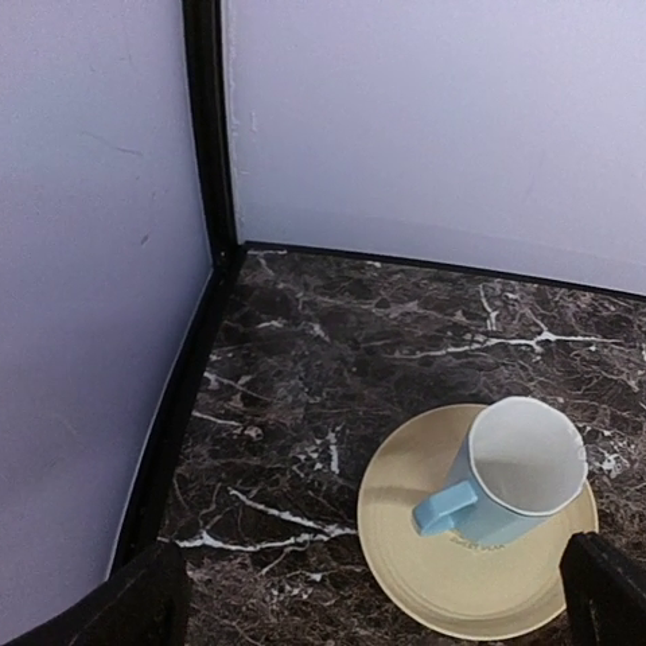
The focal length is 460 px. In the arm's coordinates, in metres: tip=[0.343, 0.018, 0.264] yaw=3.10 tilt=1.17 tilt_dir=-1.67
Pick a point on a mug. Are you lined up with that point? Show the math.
Mug: at (518, 474)
Going straight down, the gripper lands at: (332, 640)
Error right in the image ≈ 0.133 m
Error up in the image ≈ 0.114 m
Image right, in the arm's axes = (cos(yaw), sin(yaw)) = (cos(3.10), sin(3.10)) = (-0.999, 0.042)
Image up, in the arm's axes = (-sin(yaw), cos(yaw)) = (-0.042, -0.999)
Move = error right * image right + error up * image up = 0.133 * (-0.999, 0.042) + 0.114 * (-0.042, -0.999) = (-0.138, -0.108) m
New position = tip + move = (0.343, 0.018) + (-0.138, -0.108) = (0.205, -0.090) m
Length of the move = sqrt((-0.138)^2 + (-0.108)^2) = 0.175 m
Lined up (within 0.02 m)? 0.175 >= 0.02, so no
